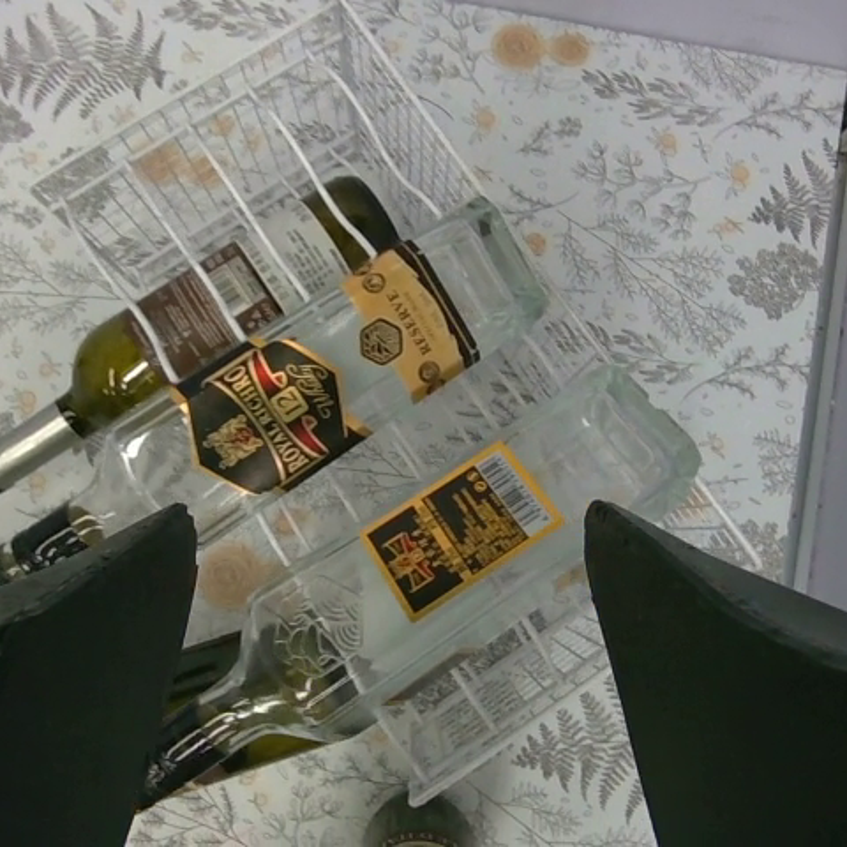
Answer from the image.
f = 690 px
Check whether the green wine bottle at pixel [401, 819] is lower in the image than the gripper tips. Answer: yes
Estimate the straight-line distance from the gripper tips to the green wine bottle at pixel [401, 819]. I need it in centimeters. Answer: 32.9 cm
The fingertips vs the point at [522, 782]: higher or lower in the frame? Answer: higher
